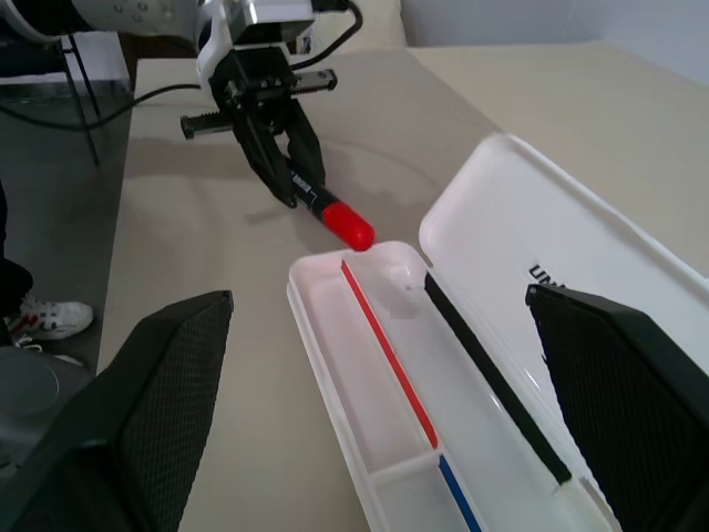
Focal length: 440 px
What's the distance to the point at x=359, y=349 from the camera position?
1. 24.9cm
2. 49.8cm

1

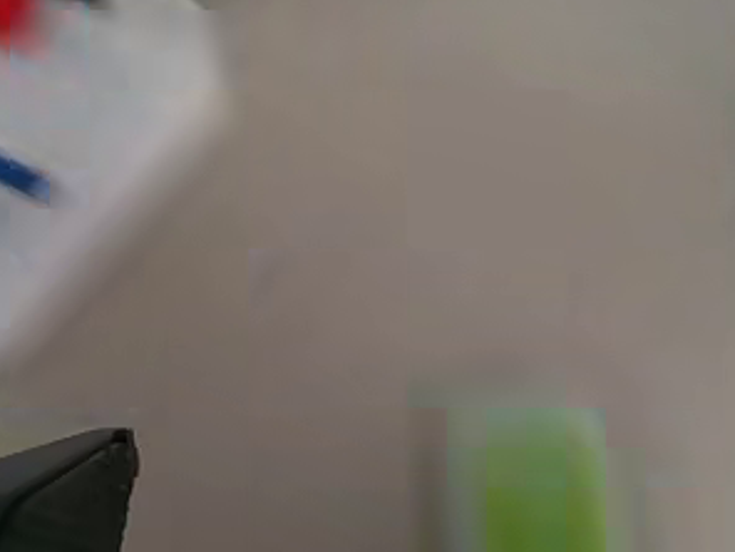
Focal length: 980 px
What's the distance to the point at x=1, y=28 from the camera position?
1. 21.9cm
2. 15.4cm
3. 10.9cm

1

